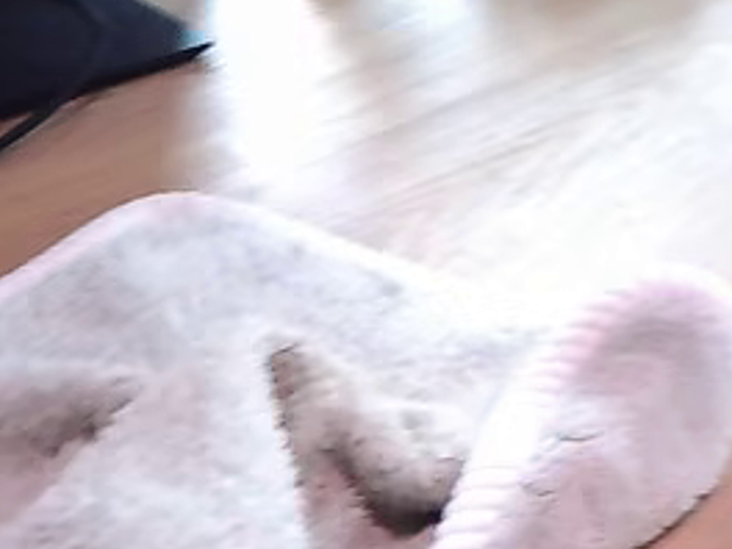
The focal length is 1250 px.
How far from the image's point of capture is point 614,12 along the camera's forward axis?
585 millimetres

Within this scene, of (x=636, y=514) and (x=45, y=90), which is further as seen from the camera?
(x=45, y=90)

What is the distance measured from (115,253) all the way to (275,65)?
16.1 cm

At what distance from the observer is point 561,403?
29.7cm

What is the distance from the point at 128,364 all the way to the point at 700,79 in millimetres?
289

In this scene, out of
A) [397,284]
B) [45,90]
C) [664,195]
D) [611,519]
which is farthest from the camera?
[45,90]

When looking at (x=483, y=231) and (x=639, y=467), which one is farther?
(x=483, y=231)

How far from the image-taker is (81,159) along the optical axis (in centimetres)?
46.3

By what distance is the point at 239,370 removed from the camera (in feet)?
0.89

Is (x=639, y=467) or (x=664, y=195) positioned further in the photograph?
(x=664, y=195)

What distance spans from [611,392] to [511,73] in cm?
25.3

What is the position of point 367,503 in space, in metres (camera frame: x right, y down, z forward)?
(0.000, 0.054, 0.294)

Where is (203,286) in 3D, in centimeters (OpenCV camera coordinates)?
(-4.9, 0.4, 38.9)

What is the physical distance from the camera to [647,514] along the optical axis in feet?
0.97

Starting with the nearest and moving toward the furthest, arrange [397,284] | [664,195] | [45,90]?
[397,284] → [664,195] → [45,90]

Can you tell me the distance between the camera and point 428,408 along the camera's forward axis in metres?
0.33

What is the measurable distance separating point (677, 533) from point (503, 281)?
11.9 centimetres

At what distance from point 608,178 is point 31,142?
0.686 feet

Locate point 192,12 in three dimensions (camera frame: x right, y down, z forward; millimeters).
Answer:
(-76, -116, 580)

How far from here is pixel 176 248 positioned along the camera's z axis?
1.332ft

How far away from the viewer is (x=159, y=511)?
23.5cm

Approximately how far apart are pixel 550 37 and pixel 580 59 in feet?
0.09

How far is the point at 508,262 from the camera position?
403 millimetres
